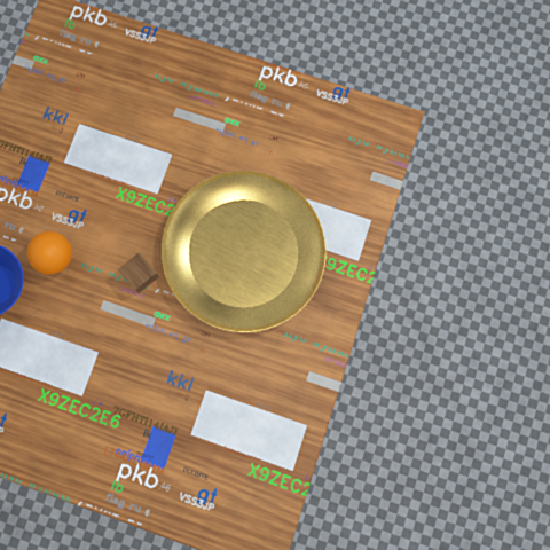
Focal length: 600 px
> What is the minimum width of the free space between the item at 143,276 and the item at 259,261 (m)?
0.01
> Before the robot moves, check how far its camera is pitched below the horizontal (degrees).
80
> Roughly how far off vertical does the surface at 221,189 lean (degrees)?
65
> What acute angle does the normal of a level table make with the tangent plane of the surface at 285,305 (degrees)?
65
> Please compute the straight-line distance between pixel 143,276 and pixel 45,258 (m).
0.15
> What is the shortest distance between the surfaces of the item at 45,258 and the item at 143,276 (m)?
0.08
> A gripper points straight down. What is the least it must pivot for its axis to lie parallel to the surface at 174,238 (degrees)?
63
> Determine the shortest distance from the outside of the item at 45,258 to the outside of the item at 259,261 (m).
0.14
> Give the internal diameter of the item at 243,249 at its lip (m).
0.26
